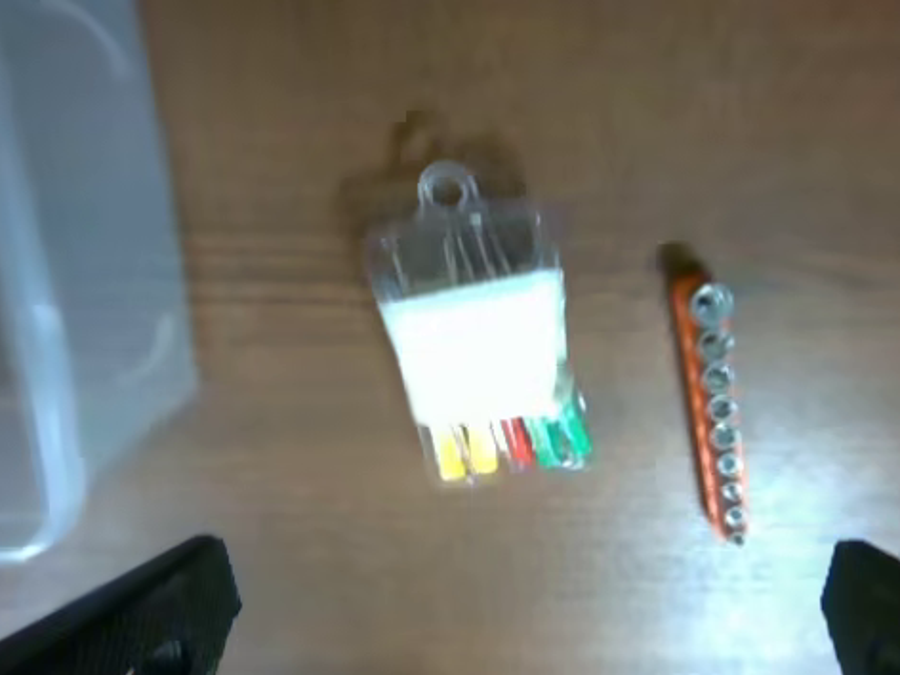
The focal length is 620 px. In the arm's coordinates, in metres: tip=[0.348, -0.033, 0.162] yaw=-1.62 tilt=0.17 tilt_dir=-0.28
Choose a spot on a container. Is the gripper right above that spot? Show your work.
Container: pixel (56, 344)
Going straight down, the gripper lands at: (510, 343)
Offset right in the image ≈ -0.190 m
Offset up in the image ≈ -0.009 m
Image right, in the arm's axes = (cos(yaw), sin(yaw)) = (cos(-1.62), sin(-1.62)) = (-0.049, -0.999)
Image up, in the arm's axes = (-sin(yaw), cos(yaw)) = (0.999, -0.049)
Move = offset right × image right + offset up × image up = -0.190 × (-0.049, -0.999) + (-0.009) × (0.999, -0.049) = (0.000, 0.190) m
Target = tip + move = (0.348, -0.033) + (0.000, 0.190) = (0.348, 0.157) m
Distance to move = √(0.000² + 0.190²) = 0.190 m
Lined up (within 0.02 m)? 0.190 ≥ 0.02, so no
